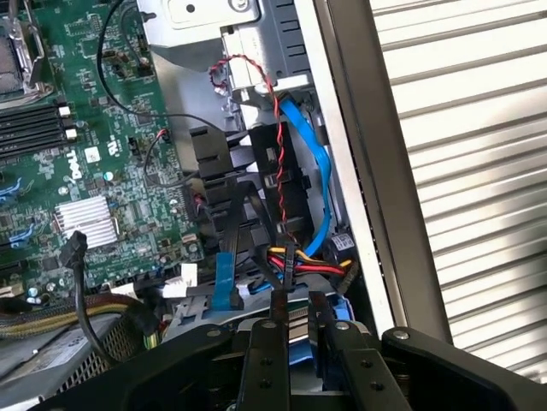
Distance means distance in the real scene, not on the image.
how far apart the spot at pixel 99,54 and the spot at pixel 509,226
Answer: approximately 0.486 m
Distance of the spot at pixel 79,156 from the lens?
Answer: approximately 0.313 m
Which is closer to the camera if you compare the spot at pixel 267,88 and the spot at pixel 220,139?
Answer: the spot at pixel 267,88
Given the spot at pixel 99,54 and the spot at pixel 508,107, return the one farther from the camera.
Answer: the spot at pixel 508,107
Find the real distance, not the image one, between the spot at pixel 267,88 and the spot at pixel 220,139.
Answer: approximately 0.076 m
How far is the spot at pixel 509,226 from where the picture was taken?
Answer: approximately 0.406 m
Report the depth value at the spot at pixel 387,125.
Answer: approximately 0.194 m
